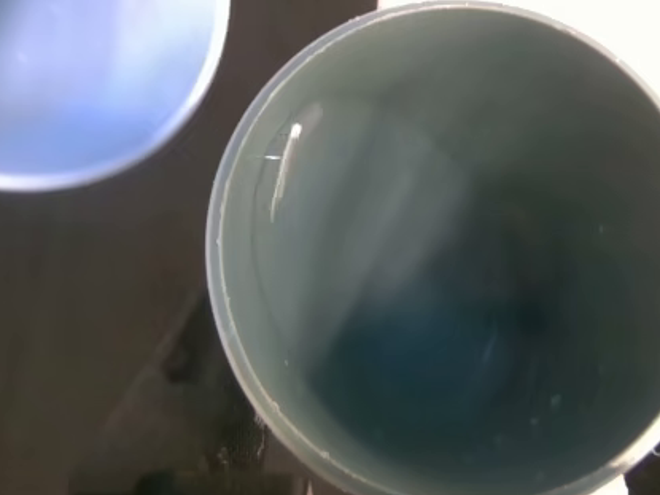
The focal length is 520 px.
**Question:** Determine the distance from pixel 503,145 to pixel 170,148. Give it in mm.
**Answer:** 177 millimeters

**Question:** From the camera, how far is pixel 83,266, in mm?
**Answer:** 229 millimeters

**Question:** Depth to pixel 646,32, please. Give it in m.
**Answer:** 0.315 meters

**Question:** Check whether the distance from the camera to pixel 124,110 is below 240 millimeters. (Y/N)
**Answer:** Y

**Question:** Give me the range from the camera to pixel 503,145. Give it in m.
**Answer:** 0.101 meters

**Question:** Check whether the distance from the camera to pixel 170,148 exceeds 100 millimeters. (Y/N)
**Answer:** Y

